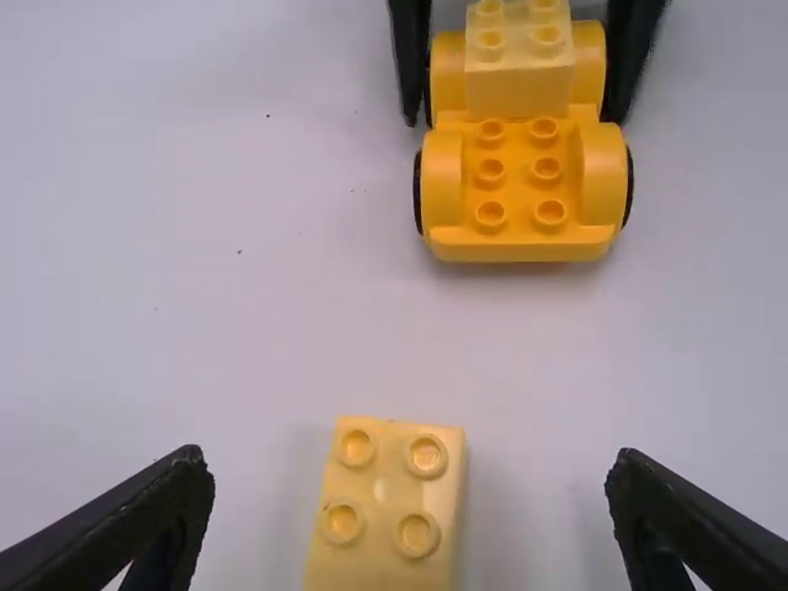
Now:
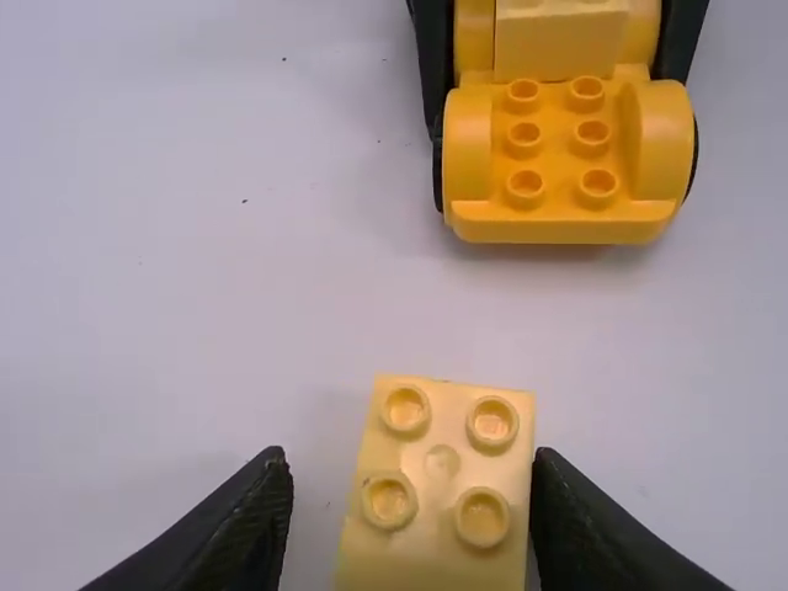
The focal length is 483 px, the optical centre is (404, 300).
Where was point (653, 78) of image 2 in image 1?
[599, 117]
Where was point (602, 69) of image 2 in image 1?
[557, 110]
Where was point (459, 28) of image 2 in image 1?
[431, 79]
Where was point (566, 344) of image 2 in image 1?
[530, 348]
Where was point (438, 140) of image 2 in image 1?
[417, 174]
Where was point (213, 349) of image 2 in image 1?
[233, 362]
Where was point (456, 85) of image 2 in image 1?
[432, 126]
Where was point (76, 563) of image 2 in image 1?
hidden
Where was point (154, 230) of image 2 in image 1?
[179, 261]
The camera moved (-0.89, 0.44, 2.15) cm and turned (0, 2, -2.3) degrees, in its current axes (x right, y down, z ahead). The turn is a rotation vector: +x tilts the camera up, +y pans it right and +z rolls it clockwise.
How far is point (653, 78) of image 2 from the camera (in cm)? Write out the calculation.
In image 1: (599, 117)
Lens distortion: small
Corrected for the turn = (599, 117) rotated by (0, -2, 2.3) degrees = (587, 127)
Parallax in x = 587 - 653 = -66 px
Pixels from centre = 587 - 404 = 183 px
Depth = (focal length * move right - pixels from centre * move ahead) / parallax = (483 * (-0.89) - 183 * 2.15) / (-66) = (-429.87 - 393.45) / (-66) = -823.32 / (-66) = 12.5 cm
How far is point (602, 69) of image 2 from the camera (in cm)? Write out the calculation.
In image 1: (557, 110)
Lens distortion: small
Corrected for the turn = (557, 110) rotated by (0, -2, 2.3) degrees = (546, 118)
Parallax in x = 546 - 602 = -56 px
Pixels from centre = 546 - 404 = 142 px
Depth = (focal length * move right - pixels from centre * move ahead) / parallax = (483 * (-0.89) - 142 * 2.15) / (-56) = (-429.87 - 305.3) / (-56) = -735.17 / (-56) = 13.1 cm
